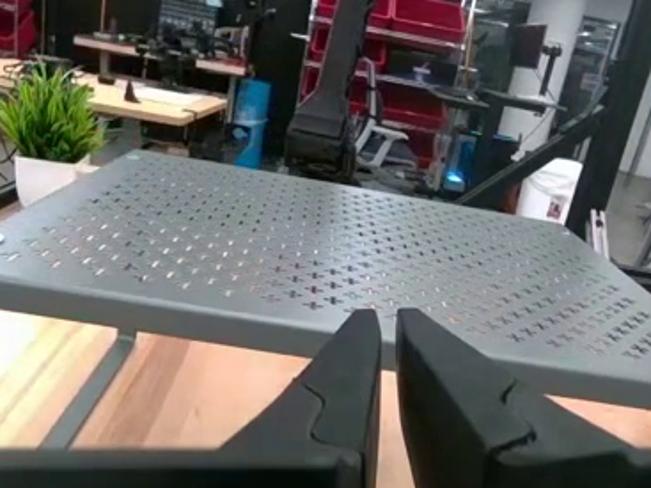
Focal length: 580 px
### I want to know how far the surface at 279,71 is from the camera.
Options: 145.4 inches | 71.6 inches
145.4 inches

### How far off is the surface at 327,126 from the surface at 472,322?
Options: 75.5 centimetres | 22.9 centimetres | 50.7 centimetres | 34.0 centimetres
50.7 centimetres

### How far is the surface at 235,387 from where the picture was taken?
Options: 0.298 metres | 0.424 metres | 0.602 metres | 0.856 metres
0.424 metres

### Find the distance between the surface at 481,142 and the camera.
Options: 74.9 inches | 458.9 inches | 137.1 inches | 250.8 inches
137.1 inches

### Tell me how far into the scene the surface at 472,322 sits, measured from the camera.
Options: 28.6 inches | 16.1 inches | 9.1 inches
9.1 inches

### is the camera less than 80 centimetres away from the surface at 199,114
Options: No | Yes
No

